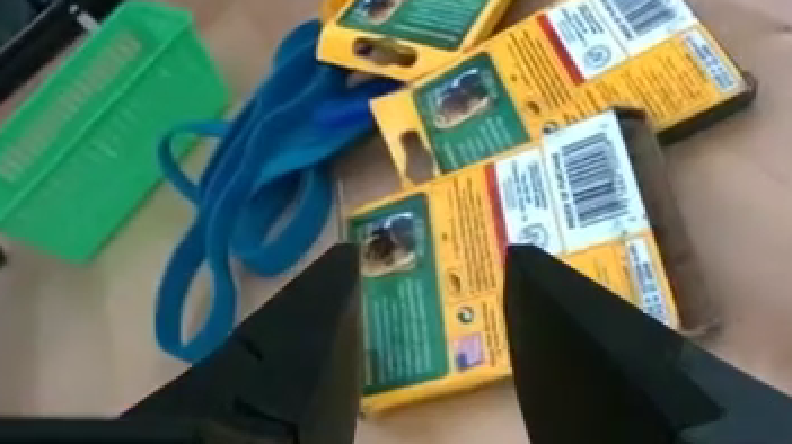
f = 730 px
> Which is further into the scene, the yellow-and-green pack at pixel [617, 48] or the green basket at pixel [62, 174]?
The green basket
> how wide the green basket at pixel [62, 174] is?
Approximately 134 millimetres
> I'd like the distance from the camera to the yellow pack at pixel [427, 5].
Approximately 312 millimetres
